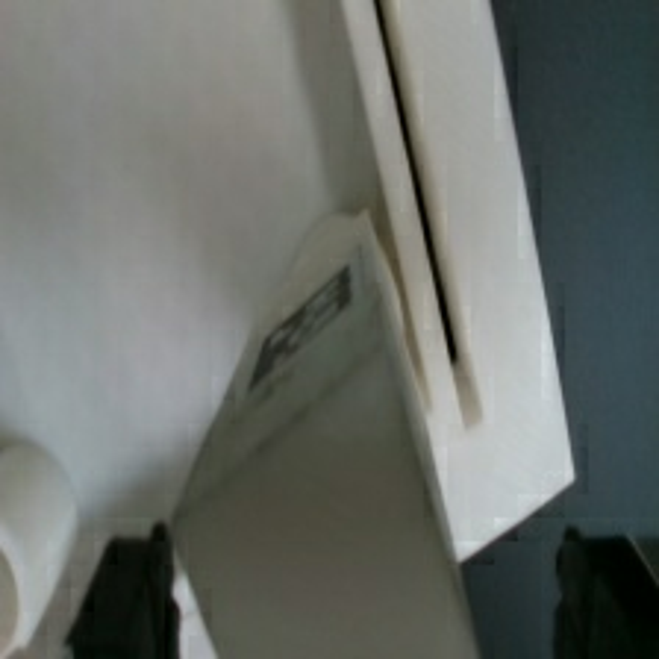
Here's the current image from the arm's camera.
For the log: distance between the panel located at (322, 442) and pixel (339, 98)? My estimate is 9.3 cm.
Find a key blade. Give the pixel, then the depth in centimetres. There isn't a key blade in this view.
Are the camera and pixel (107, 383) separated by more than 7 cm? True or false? true
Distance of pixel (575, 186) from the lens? It's roughly 14.2 cm from the lens.
